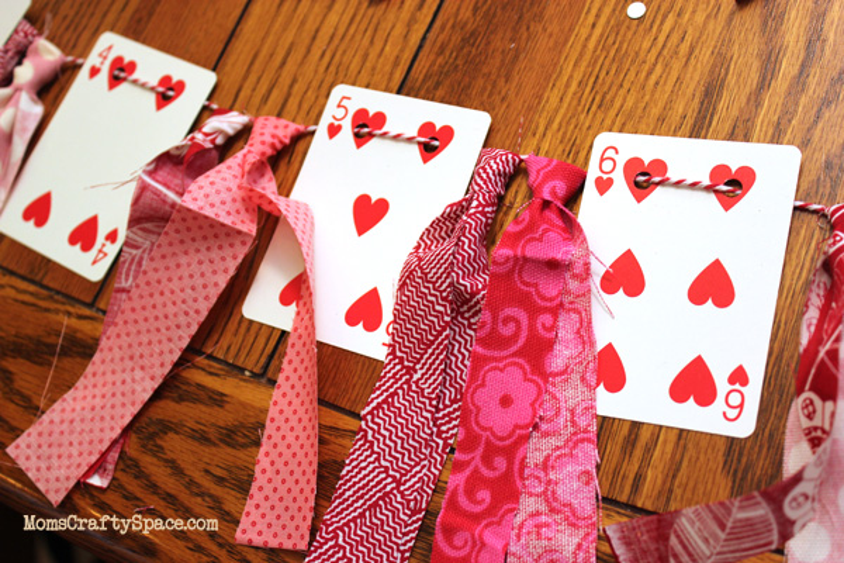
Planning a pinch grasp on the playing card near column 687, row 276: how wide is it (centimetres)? 5.7
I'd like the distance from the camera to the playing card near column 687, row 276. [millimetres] 308
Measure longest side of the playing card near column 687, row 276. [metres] 0.089
